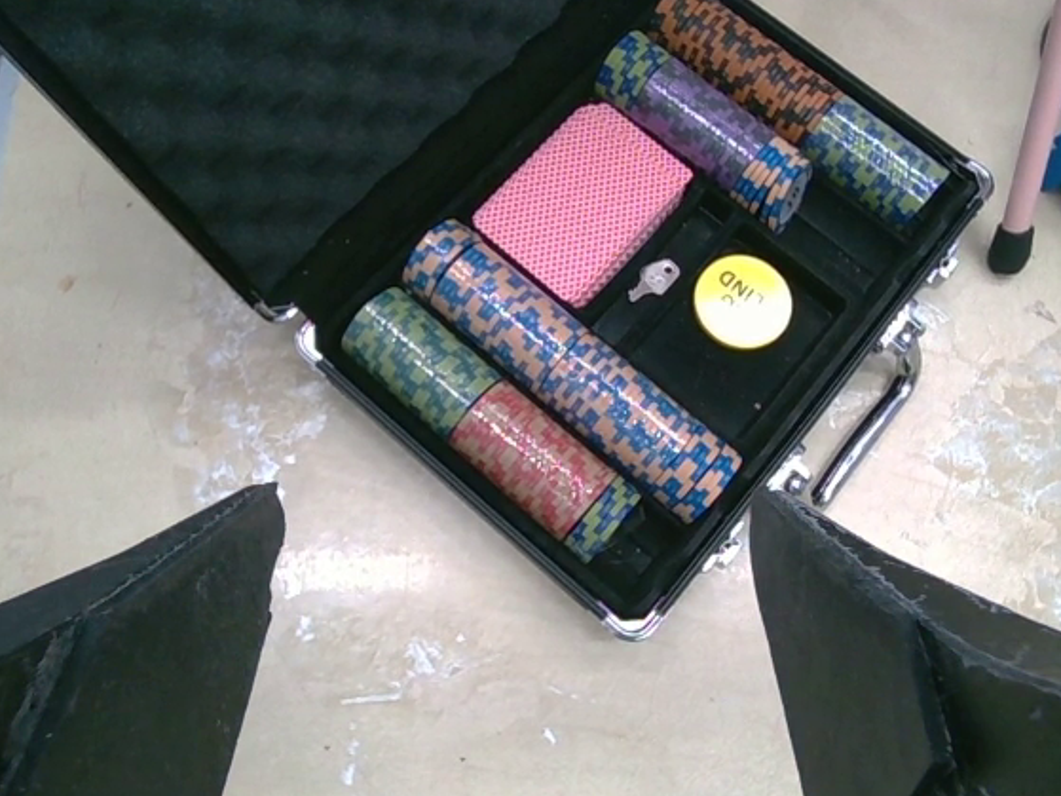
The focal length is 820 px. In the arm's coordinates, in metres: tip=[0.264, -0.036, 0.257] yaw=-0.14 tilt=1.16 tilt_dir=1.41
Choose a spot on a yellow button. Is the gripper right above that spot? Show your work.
Yellow button: at (739, 295)
Going straight down, the gripper lands at: (514, 586)
Error right in the picture ~ 0.110 m
Error up in the picture ~ 0.143 m
Picture right, in the arm's axes = (cos(yaw), sin(yaw)) = (cos(-0.14), sin(-0.14)) = (0.990, -0.140)
Picture up, in the arm's axes = (-sin(yaw), cos(yaw)) = (0.140, 0.990)
Move = error right * picture right + error up * picture up = 0.110 * (0.990, -0.140) + 0.143 * (0.140, 0.990) = (0.129, 0.126) m
Goal = tip + move = (0.264, -0.036) + (0.129, 0.126) = (0.393, 0.090) m
Length of the move = sqrt(0.129**2 + 0.126**2) = 0.180 m
Lined up (within 0.02 m)? 0.180 >= 0.02, so no
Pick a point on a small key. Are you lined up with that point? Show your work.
Small key: at (661, 272)
Going straight down, the gripper lands at: (514, 586)
Error right in the picture ~ 0.072 m
Error up in the picture ~ 0.156 m
Picture right, in the arm's axes = (cos(yaw), sin(yaw)) = (cos(-0.14), sin(-0.14)) = (0.990, -0.140)
Picture up, in the arm's axes = (-sin(yaw), cos(yaw)) = (0.140, 0.990)
Move = error right * picture right + error up * picture up = 0.072 * (0.990, -0.140) + 0.156 * (0.140, 0.990) = (0.093, 0.144) m
Goal = tip + move = (0.264, -0.036) + (0.093, 0.144) = (0.357, 0.108) m
Length of the move = sqrt(0.093**2 + 0.144**2) = 0.171 m
Lined up (within 0.02 m)? 0.171 >= 0.02, so no
